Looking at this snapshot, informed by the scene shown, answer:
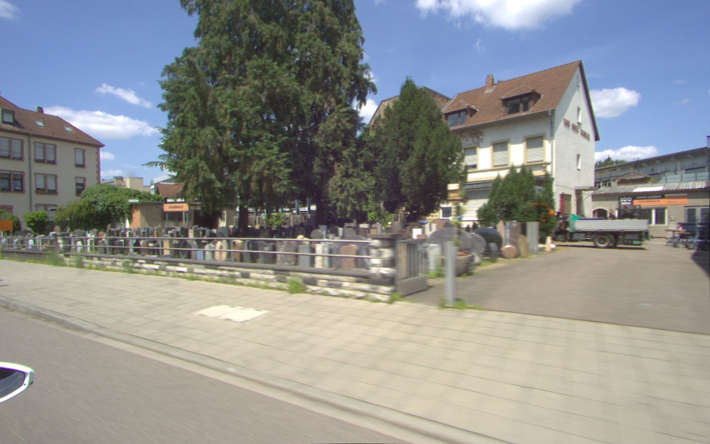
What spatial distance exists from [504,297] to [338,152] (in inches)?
500

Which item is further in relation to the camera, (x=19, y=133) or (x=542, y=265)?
(x=19, y=133)

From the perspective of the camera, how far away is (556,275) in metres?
8.59

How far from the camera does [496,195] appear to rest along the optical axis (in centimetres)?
1619

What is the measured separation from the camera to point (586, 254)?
1379cm

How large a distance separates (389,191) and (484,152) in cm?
1158

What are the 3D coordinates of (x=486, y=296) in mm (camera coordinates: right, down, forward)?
(2379, 1180, 6611)

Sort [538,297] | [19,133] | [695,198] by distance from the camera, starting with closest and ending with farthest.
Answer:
[538,297]
[695,198]
[19,133]

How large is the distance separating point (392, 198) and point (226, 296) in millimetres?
12240

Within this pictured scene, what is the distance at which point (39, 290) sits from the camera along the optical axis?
8156 millimetres

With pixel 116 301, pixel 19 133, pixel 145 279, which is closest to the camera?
pixel 116 301

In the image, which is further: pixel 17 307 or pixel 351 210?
pixel 351 210

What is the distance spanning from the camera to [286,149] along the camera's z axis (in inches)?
593

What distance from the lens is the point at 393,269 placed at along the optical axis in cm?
642

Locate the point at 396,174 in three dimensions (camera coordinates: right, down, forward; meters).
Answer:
(2.02, -2.58, 17.85)

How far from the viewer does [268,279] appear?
25.6 ft

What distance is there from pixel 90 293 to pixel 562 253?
15049mm

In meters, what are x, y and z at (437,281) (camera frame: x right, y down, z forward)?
(1.85, 1.14, 8.16)

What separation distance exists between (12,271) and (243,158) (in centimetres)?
791

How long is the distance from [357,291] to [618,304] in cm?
421

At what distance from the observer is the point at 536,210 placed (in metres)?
15.3

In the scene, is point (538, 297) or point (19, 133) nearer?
point (538, 297)

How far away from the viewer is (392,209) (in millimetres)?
20541
